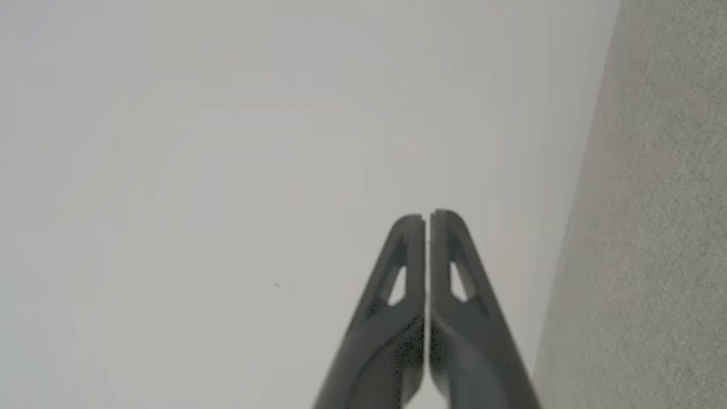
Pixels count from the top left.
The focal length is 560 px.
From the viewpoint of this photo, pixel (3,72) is 0.52 meters away.
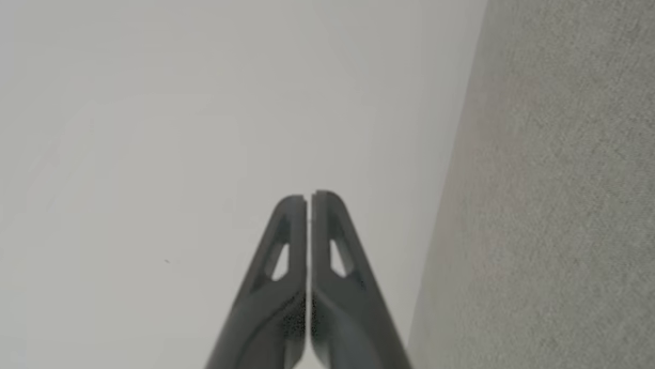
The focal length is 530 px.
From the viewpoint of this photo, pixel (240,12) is 0.49 meters away.
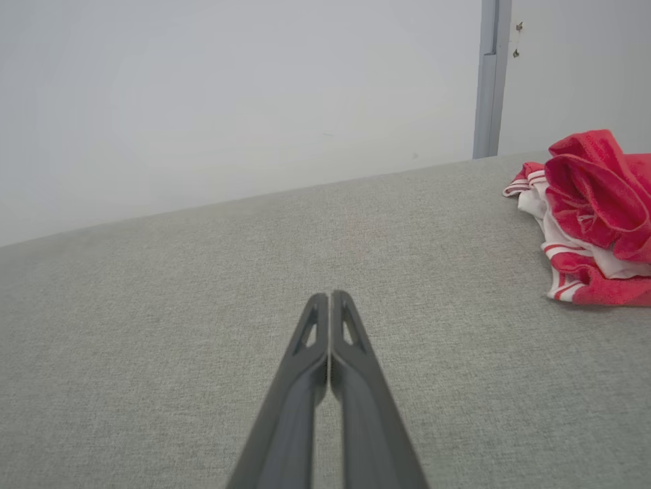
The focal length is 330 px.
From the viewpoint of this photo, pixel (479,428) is 0.17 meters away.
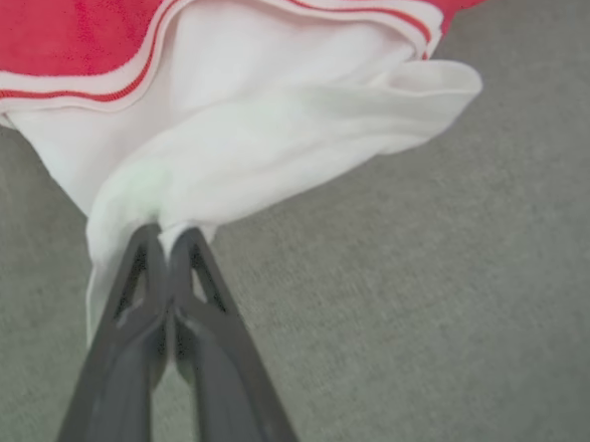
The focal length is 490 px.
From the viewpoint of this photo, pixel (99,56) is 0.16 meters away.
